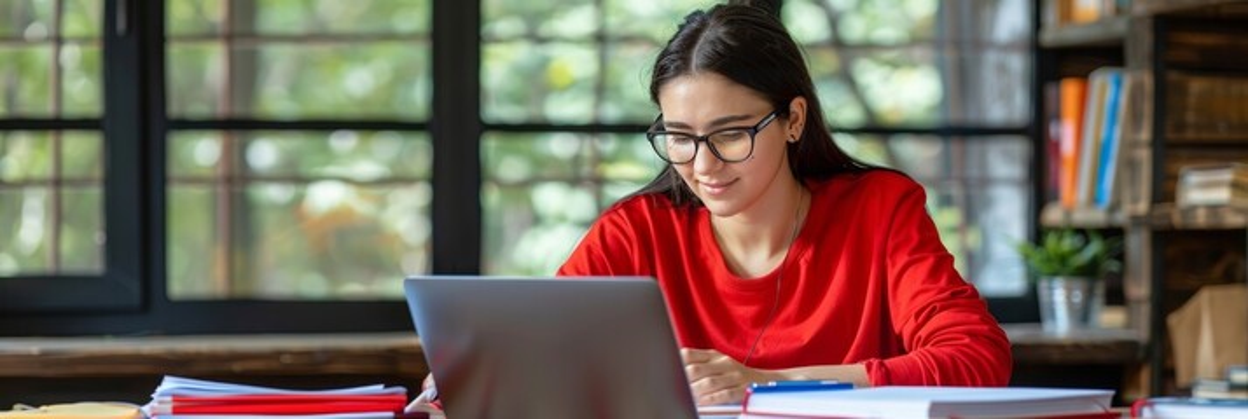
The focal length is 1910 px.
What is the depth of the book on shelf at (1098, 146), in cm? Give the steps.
Opposite edges: (1107, 67), (1093, 206)
Actual size across the line of sight ≈ 29.3 cm
Size in pixels = sqrt((1107 - 1093)^2 + (206 - 67)^2) = 140 px
Depth = focal length * actual size / size in pixels = 1910 * 29.3 / 140 = 399.7 cm
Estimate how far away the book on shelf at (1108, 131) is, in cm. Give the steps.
Opposite edges: (1119, 69), (1102, 209)
Actual size across the line of sight ≈ 29.3 cm
Size in pixels = sqrt((1119 - 1102)^2 + (209 - 69)^2) = 141 px
Depth = focal length * actual size / size in pixels = 1910 * 29.3 / 141 = 396.9 cm
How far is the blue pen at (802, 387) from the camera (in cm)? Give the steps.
Opposite edges: (749, 387), (853, 383)
Actual size across the line of sight ≈ 10.1 cm
Size in pixels = sqrt((853 - 749)^2 + (387 - 383)^2) = 104 px
Depth = focal length * actual size / size in pixels = 1910 * 10.1 / 104 = 185.5 cm
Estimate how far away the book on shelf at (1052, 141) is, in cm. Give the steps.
Opposite edges: (1052, 81), (1052, 200)
Actual size across the line of sight ≈ 26.3 cm
Size in pixels = 200 - 81 = 119 px
Depth = focal length * actual size / size in pixels = 1910 * 26.3 / 119 = 422.1 cm
